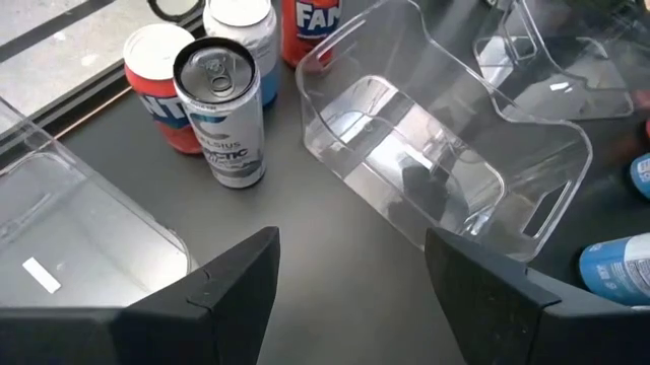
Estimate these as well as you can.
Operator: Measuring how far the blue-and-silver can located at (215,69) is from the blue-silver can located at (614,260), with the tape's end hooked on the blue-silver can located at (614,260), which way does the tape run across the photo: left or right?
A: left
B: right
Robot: A: left
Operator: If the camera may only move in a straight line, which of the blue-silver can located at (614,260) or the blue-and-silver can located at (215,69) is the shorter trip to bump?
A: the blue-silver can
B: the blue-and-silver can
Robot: B: the blue-and-silver can
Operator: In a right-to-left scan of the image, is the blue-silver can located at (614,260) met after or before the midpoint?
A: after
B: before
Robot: B: before
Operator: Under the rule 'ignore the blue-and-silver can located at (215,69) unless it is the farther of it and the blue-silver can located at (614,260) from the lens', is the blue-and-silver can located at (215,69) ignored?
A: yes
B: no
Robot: A: yes
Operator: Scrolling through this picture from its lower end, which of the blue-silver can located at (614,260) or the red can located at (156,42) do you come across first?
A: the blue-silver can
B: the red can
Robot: A: the blue-silver can
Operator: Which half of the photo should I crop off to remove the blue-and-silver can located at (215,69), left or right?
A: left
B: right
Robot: A: left
